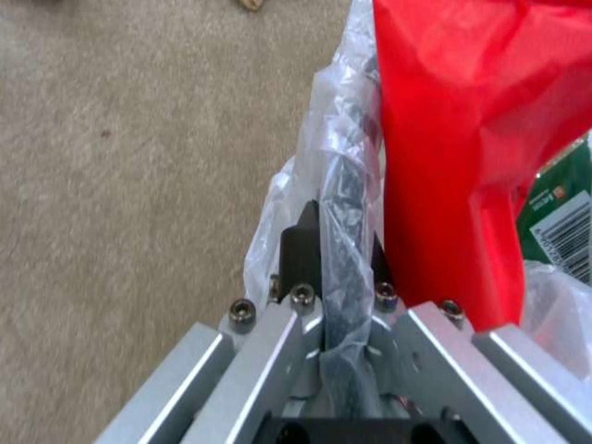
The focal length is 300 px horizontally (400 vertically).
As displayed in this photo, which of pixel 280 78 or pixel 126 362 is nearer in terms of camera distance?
pixel 126 362

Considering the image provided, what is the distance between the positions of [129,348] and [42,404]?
80 mm

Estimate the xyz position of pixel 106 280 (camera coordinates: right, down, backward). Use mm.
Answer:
(-207, 46, -328)

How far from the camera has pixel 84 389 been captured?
29.3cm

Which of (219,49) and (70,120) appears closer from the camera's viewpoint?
(70,120)

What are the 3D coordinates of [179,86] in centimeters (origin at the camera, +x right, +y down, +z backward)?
(-16.4, -14.6, -42.3)

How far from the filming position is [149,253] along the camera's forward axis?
1.133 ft

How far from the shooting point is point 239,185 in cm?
39.3

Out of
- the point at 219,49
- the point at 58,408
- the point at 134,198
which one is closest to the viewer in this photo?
the point at 58,408

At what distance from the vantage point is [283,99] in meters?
0.450

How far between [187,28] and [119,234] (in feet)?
0.864

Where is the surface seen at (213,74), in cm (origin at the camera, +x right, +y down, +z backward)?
(-12.1, -16.5, -44.0)

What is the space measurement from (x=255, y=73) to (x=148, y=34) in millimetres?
162

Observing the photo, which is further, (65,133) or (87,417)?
(65,133)

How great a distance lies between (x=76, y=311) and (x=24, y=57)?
0.909ft

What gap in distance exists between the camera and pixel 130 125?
391 mm

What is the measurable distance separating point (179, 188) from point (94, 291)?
126mm

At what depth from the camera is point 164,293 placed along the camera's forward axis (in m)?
0.335

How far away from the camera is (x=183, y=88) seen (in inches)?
16.68

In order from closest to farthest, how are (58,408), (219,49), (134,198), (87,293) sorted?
(58,408)
(87,293)
(134,198)
(219,49)

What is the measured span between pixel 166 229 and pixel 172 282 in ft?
0.165

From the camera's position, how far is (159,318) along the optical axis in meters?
0.326

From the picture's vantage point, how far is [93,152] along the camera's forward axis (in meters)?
0.370
